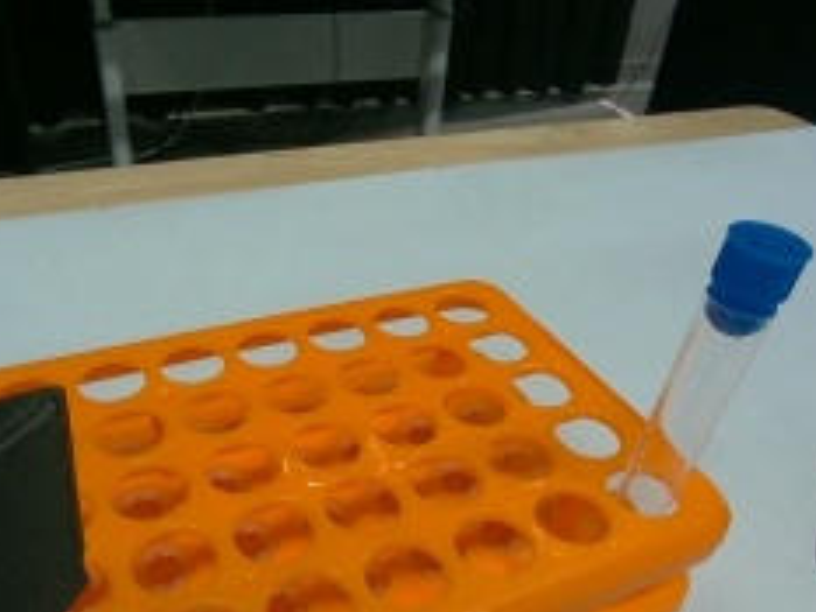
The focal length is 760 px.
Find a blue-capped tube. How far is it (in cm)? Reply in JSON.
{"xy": [761, 257], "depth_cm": 14.5}
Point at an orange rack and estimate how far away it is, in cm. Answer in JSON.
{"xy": [369, 550], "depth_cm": 17.0}
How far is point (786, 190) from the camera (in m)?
0.485
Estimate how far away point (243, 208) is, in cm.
40.6
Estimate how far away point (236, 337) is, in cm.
22.9
